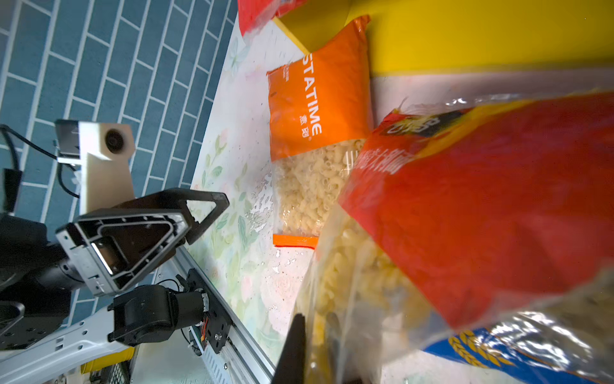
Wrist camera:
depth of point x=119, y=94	50.3 cm
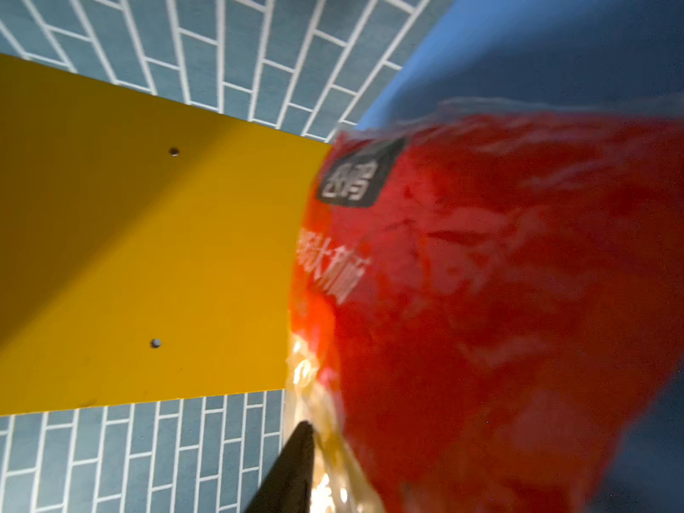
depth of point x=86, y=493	53.1 cm
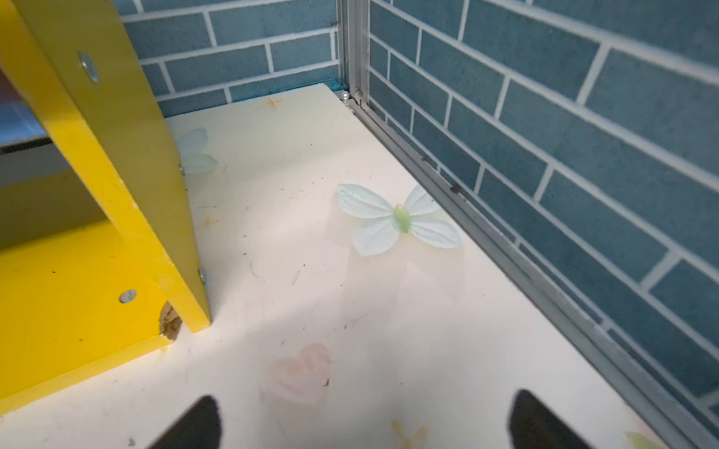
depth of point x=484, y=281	24.3 cm
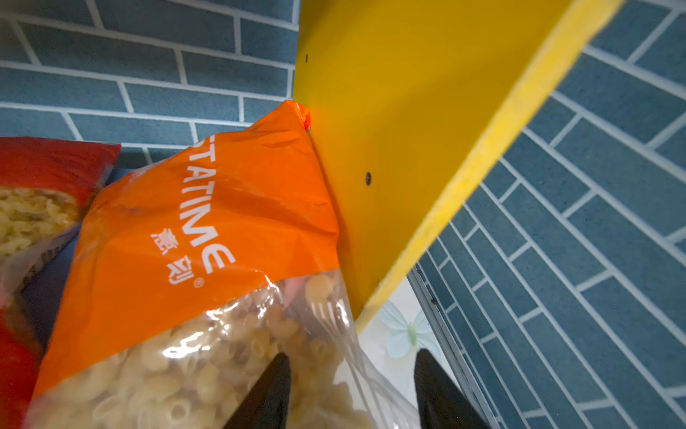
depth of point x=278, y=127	16.9 cm
